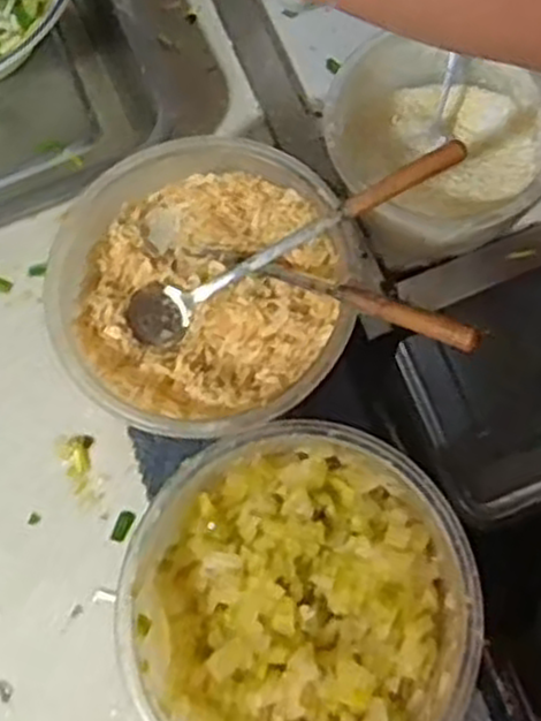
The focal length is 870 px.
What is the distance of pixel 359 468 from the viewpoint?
0.46 meters

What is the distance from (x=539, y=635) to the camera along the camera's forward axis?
130.8 cm

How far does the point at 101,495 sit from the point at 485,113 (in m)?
0.33

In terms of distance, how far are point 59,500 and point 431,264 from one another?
10.41 inches

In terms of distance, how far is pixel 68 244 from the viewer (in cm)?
47.9

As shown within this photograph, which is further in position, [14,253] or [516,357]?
[516,357]

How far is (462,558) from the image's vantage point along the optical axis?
414 mm

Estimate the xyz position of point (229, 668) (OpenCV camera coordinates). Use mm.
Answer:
(-18, 138, 433)

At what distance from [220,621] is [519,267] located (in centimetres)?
27.2

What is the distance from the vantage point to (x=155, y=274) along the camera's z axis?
477mm

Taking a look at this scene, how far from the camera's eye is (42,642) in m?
0.51

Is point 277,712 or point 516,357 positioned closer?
point 277,712

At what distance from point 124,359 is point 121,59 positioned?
0.25 metres

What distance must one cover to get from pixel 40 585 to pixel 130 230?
8.02 inches

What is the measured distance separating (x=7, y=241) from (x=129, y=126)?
11.0 centimetres

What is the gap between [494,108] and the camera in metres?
0.53

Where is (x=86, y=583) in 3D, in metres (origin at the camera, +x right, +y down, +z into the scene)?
(-0.101, 0.120, 0.517)

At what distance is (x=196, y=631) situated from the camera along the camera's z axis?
43.9 centimetres

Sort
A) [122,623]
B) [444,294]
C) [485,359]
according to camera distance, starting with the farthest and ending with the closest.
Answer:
[485,359] > [444,294] > [122,623]

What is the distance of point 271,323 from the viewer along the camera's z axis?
1.509 ft

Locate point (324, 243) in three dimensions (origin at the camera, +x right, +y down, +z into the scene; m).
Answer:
(0.029, -0.063, 0.466)

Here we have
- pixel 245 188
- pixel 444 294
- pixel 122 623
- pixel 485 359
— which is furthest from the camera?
pixel 485 359

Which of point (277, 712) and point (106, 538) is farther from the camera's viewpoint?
point (106, 538)
